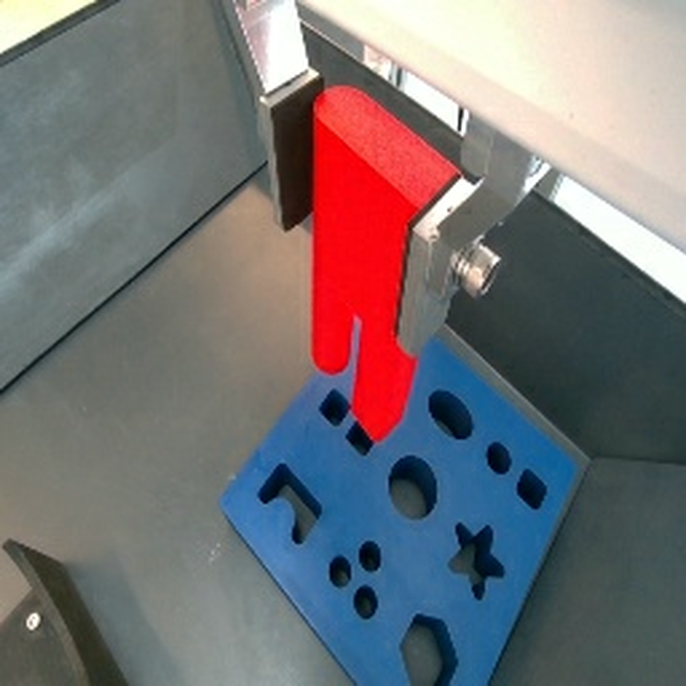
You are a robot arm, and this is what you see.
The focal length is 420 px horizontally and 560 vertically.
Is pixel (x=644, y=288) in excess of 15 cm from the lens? yes
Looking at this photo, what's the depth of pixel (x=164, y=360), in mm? 466 mm
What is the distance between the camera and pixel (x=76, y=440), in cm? 42.7 cm
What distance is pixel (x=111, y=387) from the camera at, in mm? 452 mm
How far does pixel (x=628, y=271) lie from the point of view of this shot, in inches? 13.8 in
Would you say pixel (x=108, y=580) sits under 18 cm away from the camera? no
